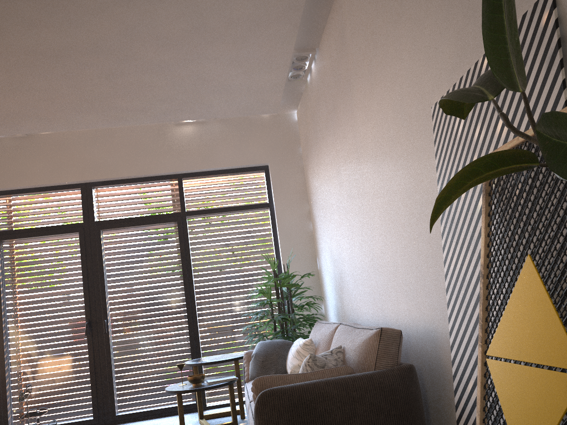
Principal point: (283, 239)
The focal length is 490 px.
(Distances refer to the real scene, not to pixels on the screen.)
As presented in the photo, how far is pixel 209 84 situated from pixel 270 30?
1.08 meters

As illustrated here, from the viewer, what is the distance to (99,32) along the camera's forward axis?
388cm

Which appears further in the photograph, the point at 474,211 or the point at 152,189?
the point at 152,189

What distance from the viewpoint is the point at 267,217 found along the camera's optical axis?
249 inches

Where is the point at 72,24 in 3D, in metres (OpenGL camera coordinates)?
(-1.60, 1.64, -3.72)

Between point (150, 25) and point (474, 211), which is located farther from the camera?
point (150, 25)

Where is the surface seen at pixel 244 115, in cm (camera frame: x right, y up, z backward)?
(-47, 150, -592)

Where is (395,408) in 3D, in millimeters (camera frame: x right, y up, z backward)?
(600, -905, -2622)

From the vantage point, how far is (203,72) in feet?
15.5

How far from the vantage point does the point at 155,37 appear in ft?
13.3

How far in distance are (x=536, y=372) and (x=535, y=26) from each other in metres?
1.15

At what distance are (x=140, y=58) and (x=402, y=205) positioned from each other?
275cm

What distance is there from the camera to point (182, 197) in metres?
6.16

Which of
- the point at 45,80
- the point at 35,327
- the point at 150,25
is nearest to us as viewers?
the point at 150,25

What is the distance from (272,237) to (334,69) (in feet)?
8.24

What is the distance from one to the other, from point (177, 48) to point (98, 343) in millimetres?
3515

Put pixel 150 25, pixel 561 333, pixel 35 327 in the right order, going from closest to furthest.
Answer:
pixel 561 333 → pixel 150 25 → pixel 35 327

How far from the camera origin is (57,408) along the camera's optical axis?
18.8ft

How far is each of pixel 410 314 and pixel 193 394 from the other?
3.61m

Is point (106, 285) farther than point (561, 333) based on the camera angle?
Yes

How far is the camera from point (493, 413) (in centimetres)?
174

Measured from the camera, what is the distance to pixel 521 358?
62.7 inches

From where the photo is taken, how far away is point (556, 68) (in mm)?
1565
